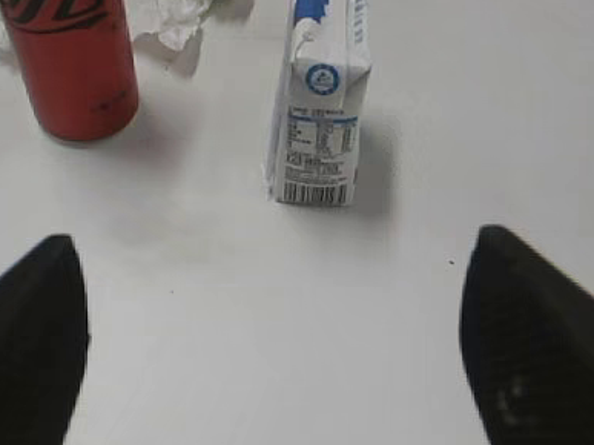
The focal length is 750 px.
distance from the small white-and-blue paper milk carton at 320,86 to the surface at 479,203 is roughly 12.5 centimeters
The surface at 28,48 is at a depth of 33.2 centimeters.
The depth of the small white-and-blue paper milk carton at 320,86 is 30.5 centimeters.
The nearer to the camera, of the surface at 576,412 and the surface at 109,339, is the surface at 576,412.
In camera coordinates, the surface at 444,100 has a depth of 42.2 centimeters.
Looking through the camera, the surface at 479,203 is about 38.6 centimeters away.
The estimated distance from the surface at 109,339 to the surface at 28,48 is 13.5 centimeters.
